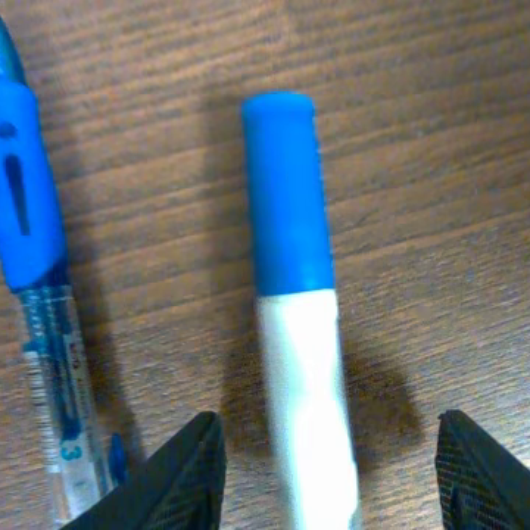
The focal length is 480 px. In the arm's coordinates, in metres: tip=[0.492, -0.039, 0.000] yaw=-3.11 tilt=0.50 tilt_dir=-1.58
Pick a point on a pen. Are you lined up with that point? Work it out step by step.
Pen: at (19, 183)
Spot straight below the gripper: (331, 435)
Error right in the picture ≈ -0.060 m
Error up in the picture ≈ 0.049 m
Picture right, in the arm's axes = (cos(yaw), sin(yaw)) = (cos(-3.11), sin(-3.11)) = (-1.000, -0.032)
Picture up, in the arm's axes = (-sin(yaw), cos(yaw)) = (0.032, -1.000)
Move = error right * picture right + error up * picture up = -0.060 * (-1.000, -0.032) + 0.049 * (0.032, -1.000) = (0.062, -0.047) m
Goal = tip + move = (0.492, -0.039) + (0.062, -0.047) = (0.554, -0.086) m
Length of the move = sqrt(0.062^2 + (-0.047)^2) = 0.078 m
Lined up (within 0.02 m)? 0.078 >= 0.02, so no
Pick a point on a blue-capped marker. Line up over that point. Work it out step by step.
Blue-capped marker: at (298, 308)
Spot straight below the gripper: (331, 435)
Error right in the picture ≈ -0.007 m
Error up in the picture ≈ 0.025 m
Picture right, in the arm's axes = (cos(yaw), sin(yaw)) = (cos(-3.11), sin(-3.11)) = (-1.000, -0.032)
Picture up, in the arm's axes = (-sin(yaw), cos(yaw)) = (0.032, -1.000)
Move = error right * picture right + error up * picture up = -0.007 * (-1.000, -0.032) + 0.025 * (0.032, -1.000) = (0.008, -0.025) m
Goal = tip + move = (0.492, -0.039) + (0.008, -0.025) = (0.500, -0.064) m
Length of the move = sqrt(0.008^2 + (-0.025)^2) = 0.026 m
Lined up before the move (within 0.02 m)? 0.026 >= 0.02, so no
